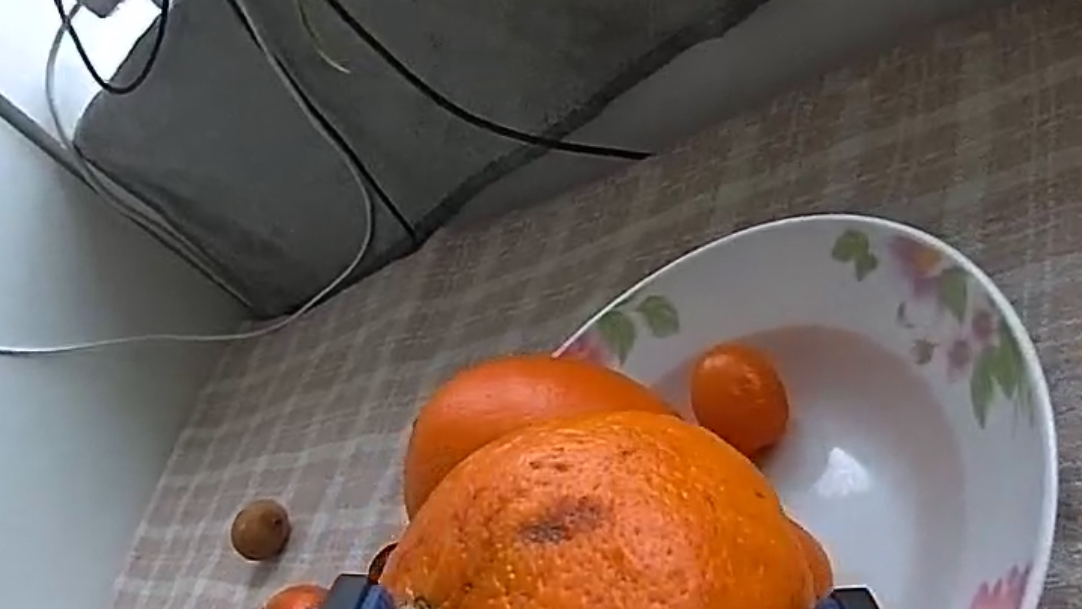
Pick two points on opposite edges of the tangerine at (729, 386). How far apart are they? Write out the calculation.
Real size ≈ 2.9 cm
Edges: (694, 361), (786, 427)
Size in the image = √((786 - 694)² + (427 - 361)²) = 113 px
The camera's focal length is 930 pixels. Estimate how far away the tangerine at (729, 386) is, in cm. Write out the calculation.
Depth = focal length × real size / size in the image = 930 × 2.9 / 113 = 23.9 cm
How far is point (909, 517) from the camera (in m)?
0.192
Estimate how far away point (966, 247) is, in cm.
23.7
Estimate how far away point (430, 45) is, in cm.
40.2
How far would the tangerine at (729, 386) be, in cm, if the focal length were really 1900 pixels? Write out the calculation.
Depth = focal length × real size / size in the image = 1900 × 2.9 / 113 = 48.8 cm
